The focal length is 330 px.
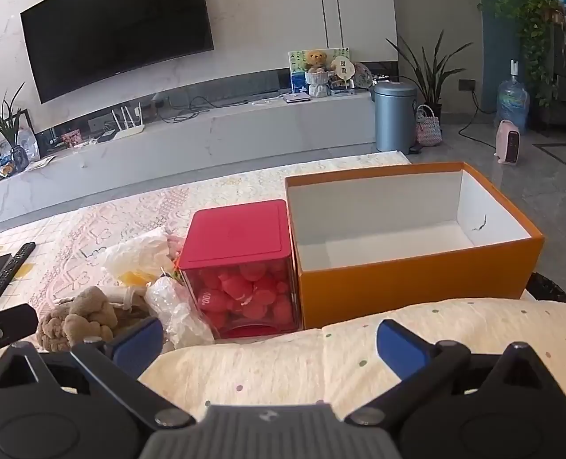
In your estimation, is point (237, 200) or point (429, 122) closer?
point (237, 200)

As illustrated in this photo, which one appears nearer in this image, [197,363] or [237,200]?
[197,363]

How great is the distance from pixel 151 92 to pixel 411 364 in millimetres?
2178

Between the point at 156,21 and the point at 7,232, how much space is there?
145.9 centimetres

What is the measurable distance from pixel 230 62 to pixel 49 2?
129.9cm

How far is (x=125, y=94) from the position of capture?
184.1 cm

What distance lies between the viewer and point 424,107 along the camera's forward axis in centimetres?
182.4

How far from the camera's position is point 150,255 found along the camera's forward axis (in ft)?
1.519

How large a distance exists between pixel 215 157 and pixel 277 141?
1.221 ft

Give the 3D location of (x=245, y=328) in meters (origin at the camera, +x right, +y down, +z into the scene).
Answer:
(-0.043, 0.116, 0.379)

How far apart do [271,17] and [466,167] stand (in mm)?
1759

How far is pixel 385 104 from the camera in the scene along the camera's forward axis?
1672mm

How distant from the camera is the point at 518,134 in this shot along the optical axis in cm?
145.4

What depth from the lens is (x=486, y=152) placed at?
5.772 feet

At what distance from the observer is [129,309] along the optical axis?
353 millimetres

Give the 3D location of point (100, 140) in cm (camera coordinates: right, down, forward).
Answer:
(-114.0, -57.7, 182.5)

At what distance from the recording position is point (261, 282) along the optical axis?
34.2 centimetres

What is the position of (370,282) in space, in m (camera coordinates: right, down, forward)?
(0.082, 0.049, 0.302)

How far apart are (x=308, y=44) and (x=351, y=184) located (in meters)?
1.740

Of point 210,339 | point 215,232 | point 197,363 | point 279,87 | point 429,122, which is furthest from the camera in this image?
point 279,87

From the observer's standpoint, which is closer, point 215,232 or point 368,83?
point 215,232

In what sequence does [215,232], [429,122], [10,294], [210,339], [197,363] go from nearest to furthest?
1. [197,363]
2. [210,339]
3. [215,232]
4. [10,294]
5. [429,122]

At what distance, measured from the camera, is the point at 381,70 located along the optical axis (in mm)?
1959
